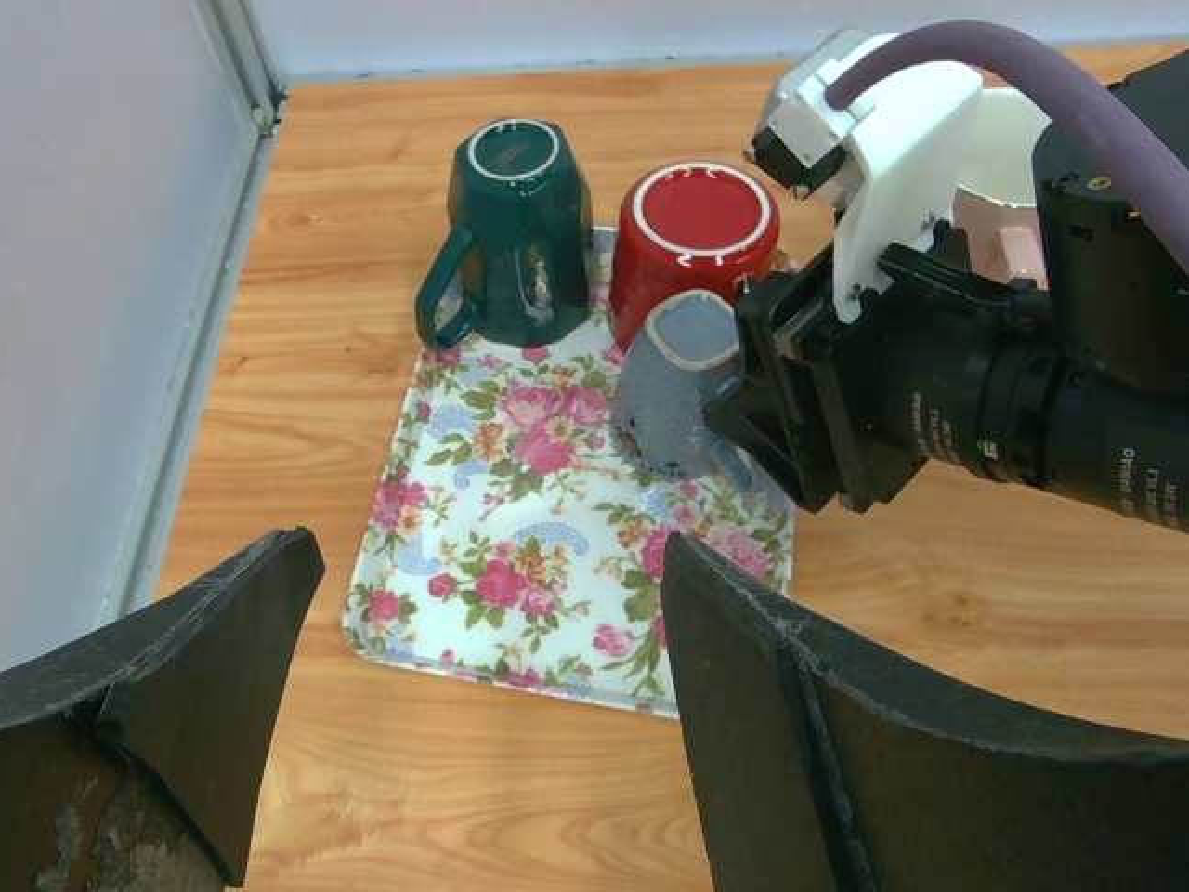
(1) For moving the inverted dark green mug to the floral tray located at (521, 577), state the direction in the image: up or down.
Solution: down
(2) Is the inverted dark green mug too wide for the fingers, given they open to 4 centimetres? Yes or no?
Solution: Yes.
